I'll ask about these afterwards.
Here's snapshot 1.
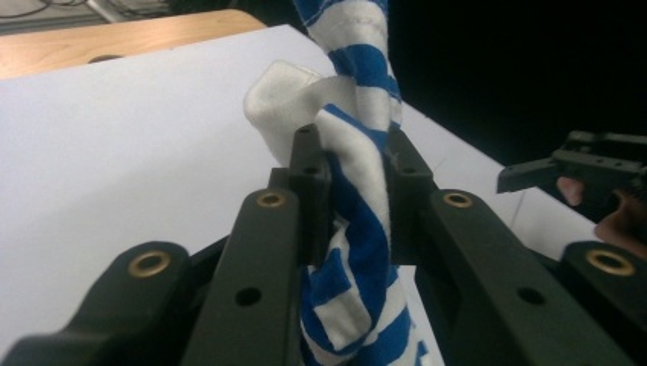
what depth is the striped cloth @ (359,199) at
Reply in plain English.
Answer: About 8.7 centimetres.
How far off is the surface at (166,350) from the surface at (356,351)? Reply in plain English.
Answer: Straight line: 5.4 centimetres.
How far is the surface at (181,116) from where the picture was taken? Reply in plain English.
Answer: Estimated at 29.3 centimetres.
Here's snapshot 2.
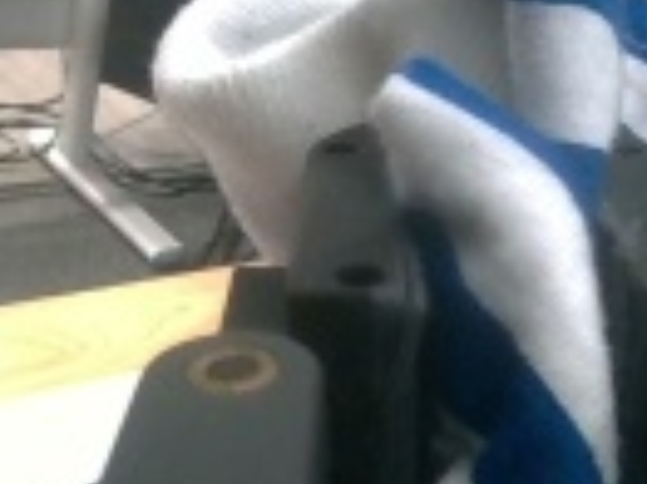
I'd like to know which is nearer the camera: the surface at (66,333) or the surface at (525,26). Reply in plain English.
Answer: That's the surface at (525,26).
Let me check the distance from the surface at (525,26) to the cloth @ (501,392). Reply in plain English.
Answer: Roughly 3.4 centimetres.
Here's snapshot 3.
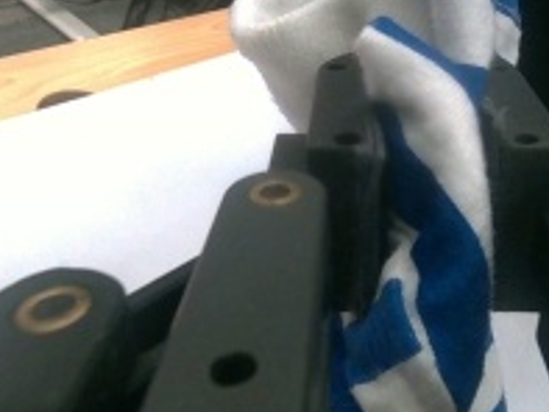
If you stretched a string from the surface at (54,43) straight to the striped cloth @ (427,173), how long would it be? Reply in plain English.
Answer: Roughly 185.6 centimetres in a straight line.
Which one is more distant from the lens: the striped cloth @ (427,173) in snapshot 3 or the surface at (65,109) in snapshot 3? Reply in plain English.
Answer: the surface at (65,109) in snapshot 3
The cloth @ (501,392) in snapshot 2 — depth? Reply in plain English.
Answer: Depth: 8.6 centimetres.
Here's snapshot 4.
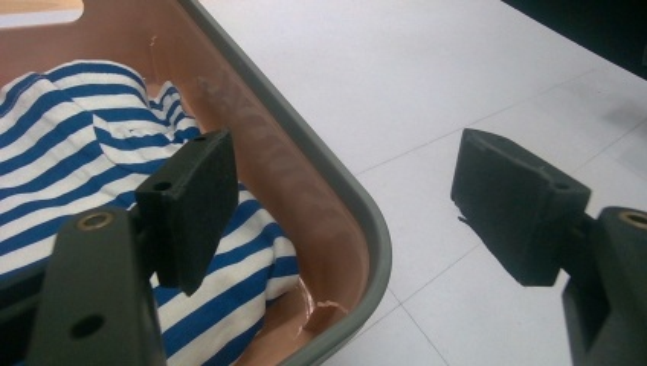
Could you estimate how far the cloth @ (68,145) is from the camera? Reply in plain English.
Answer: Roughly 17.3 centimetres.
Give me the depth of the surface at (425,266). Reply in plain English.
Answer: The depth is 21.4 centimetres.
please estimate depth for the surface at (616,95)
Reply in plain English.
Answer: Depth: 43.1 centimetres.
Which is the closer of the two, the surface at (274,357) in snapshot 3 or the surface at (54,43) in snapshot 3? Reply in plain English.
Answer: It's the surface at (274,357) in snapshot 3.
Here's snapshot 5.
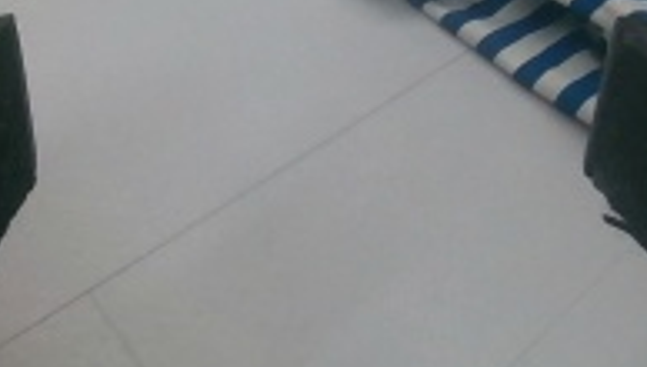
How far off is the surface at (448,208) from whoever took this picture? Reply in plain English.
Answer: Looks like 24.5 centimetres.
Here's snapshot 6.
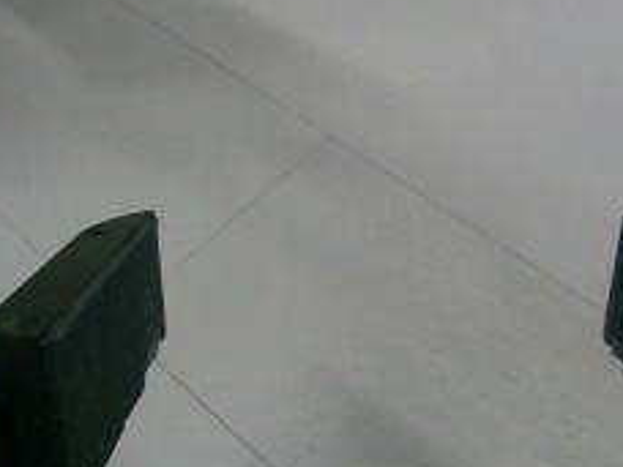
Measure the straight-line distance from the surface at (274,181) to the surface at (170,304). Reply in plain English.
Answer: Estimated: 5.2 centimetres.
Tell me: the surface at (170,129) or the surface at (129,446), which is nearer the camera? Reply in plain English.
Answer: The surface at (129,446), I think.
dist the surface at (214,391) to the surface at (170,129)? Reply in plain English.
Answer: About 9.3 centimetres apart.
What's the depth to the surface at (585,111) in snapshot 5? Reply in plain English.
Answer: About 26.8 centimetres from the camera.
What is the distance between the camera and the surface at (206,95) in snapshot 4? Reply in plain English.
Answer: Roughly 22.5 centimetres from the viewpoint.
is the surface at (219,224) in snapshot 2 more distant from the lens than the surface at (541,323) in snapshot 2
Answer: yes
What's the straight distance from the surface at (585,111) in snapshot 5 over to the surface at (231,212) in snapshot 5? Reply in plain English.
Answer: Close to 13.4 centimetres.
